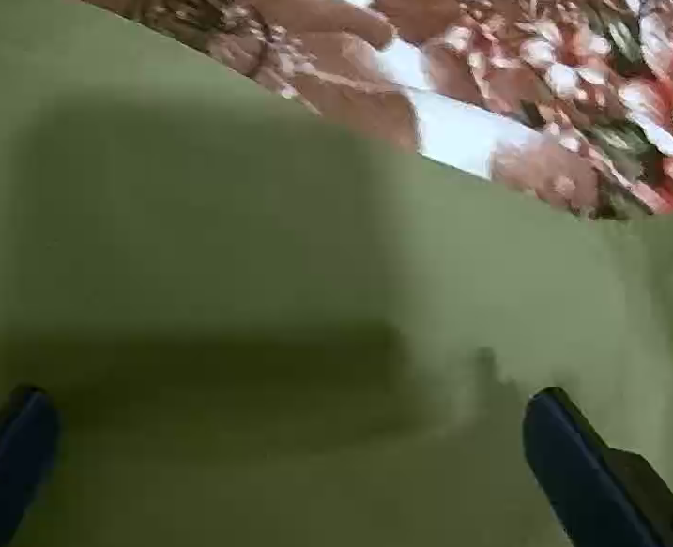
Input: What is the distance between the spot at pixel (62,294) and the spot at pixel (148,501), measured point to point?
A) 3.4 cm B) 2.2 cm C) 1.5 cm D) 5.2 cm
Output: D
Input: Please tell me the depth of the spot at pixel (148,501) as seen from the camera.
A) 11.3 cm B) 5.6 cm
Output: A
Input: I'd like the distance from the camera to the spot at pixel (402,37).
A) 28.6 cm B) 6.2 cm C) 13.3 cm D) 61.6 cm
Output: A
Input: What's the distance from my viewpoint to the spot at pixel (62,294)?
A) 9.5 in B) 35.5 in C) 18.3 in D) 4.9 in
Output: D
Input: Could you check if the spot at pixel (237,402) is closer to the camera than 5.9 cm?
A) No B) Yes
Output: A
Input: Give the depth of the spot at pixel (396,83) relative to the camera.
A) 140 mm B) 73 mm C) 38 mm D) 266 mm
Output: D
